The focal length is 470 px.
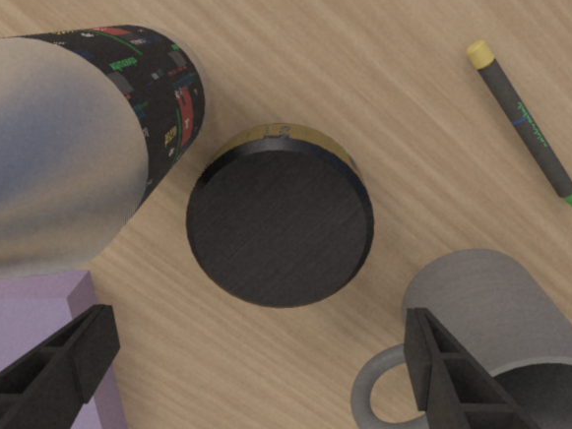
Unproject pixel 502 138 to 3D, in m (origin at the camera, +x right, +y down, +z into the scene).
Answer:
(0.103, -0.036, 0.223)

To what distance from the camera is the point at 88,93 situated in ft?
0.358

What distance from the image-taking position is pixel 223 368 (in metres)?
0.286

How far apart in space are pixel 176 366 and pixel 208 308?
1.89 inches

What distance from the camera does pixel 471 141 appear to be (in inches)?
8.82

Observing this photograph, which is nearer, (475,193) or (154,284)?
(475,193)

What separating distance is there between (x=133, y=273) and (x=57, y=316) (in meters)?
0.042

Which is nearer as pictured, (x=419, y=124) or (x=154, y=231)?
(x=419, y=124)

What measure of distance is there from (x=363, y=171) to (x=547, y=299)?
0.337ft

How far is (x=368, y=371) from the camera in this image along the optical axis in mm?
245

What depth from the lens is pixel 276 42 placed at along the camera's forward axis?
0.209m

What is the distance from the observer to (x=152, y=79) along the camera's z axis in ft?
0.488

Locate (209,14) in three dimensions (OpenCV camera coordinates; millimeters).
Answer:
(-34, -88, 205)

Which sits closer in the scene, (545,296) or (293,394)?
(545,296)

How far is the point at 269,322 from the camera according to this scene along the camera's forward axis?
0.890ft

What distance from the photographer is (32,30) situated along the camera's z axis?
211 millimetres

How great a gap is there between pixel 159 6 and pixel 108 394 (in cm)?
21.7

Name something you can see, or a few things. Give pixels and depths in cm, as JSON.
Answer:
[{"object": "bottle", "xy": [77, 140], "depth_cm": 10.5}, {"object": "mug", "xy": [501, 341], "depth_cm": 18.3}, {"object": "block", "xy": [34, 319], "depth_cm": 24.2}, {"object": "pen", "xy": [523, 122], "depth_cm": 21.1}, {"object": "can", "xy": [281, 216], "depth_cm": 20.5}]
